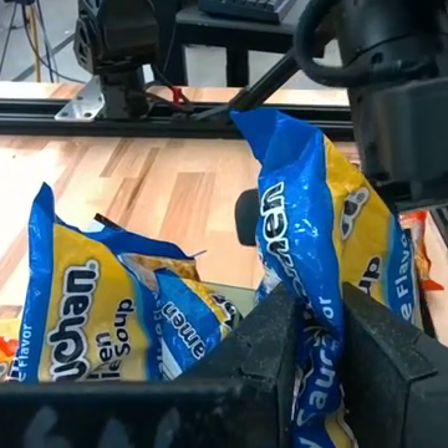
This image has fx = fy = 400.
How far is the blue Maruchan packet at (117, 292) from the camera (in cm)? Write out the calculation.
Real size ≈ 8.1 cm
Edge pixels: (28, 282), (232, 307)
Size in pixels = √((232 - 28)² + (307 - 282)²) = 206 px
Depth = focal length · real size / size in pixels = 400 · 8.1 / 206 = 15.7 cm
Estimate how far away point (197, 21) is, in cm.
79.6
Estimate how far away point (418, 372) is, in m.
0.060
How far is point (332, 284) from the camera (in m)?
0.089
